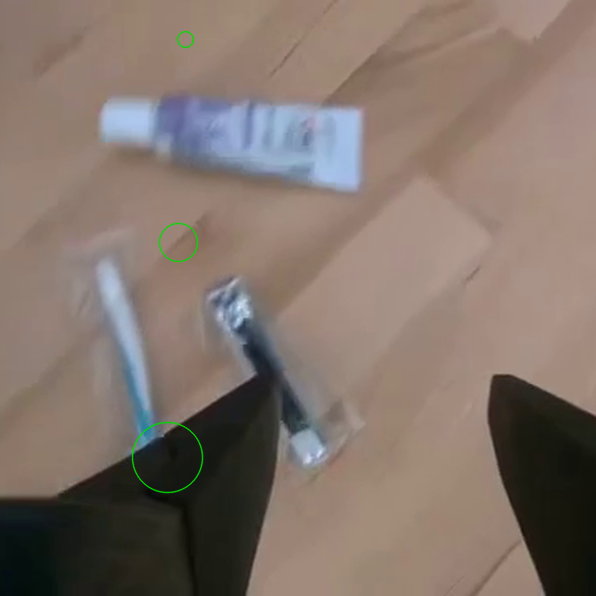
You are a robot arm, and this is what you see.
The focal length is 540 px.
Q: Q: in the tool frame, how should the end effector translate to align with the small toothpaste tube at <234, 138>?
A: left by 2.2 in; up by 1.6 in
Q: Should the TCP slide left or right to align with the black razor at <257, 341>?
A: left
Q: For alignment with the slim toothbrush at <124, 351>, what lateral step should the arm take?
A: left by 3.8 in
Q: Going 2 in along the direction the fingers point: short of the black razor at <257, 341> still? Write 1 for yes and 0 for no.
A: 1
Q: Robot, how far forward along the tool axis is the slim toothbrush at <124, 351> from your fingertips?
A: ~3.7 in
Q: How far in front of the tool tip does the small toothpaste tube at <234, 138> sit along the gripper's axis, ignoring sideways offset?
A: ~5.0 in
